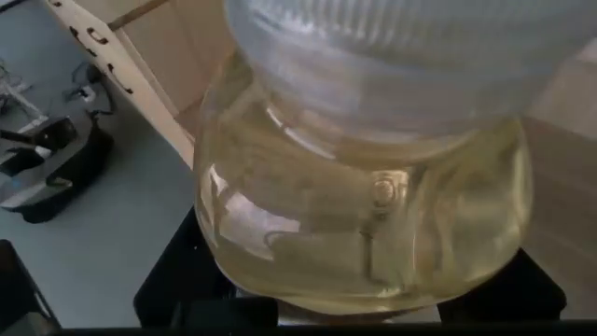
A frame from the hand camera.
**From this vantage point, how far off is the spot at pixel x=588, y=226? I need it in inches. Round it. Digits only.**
18

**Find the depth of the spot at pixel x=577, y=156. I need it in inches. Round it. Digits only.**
20

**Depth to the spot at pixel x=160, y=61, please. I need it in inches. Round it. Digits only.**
28

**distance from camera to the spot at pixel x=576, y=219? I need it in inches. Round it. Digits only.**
19

